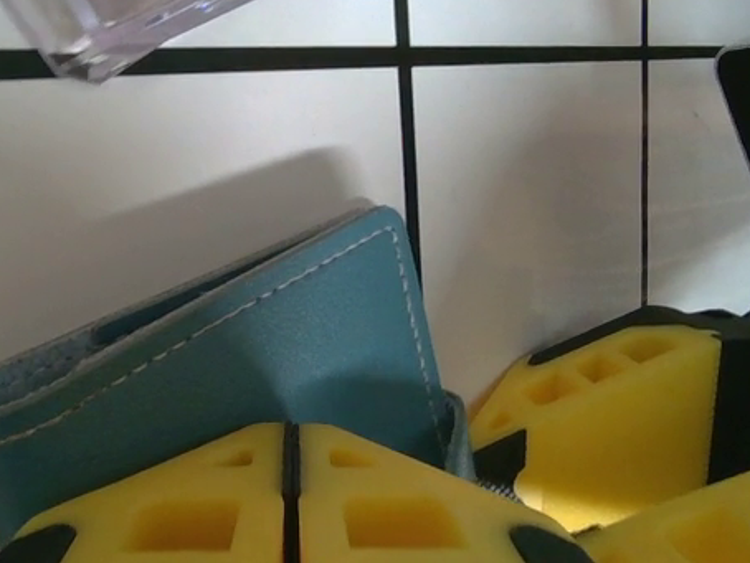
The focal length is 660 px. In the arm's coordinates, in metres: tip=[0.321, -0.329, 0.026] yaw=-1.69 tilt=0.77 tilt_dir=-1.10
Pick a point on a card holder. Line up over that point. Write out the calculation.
Card holder: pixel (255, 345)
Spot straight below the gripper: (223, 418)
Gap right in the picture: about -0.006 m (as if seen from straight overhead; perspective puts the point's pixel right of the landing spot)
Gap up in the picture: about 0.017 m
Picture right, in the arm's axes = (cos(yaw), sin(yaw)) = (cos(-1.69), sin(-1.69)) = (-0.119, -0.993)
Picture up, in the arm's axes = (-sin(yaw), cos(yaw)) = (0.993, -0.119)
Move = gap right * picture right + gap up * picture up = -0.006 * (-0.119, -0.993) + 0.017 * (0.993, -0.119) = (0.018, 0.004) m
Goal = tip + move = (0.321, -0.329) + (0.018, 0.004) = (0.339, -0.325) m
Distance to move = sqrt(0.018^2 + 0.004^2) = 0.018 m
Already lined up (within 0.02 m)? 0.018 < 0.02, so yes
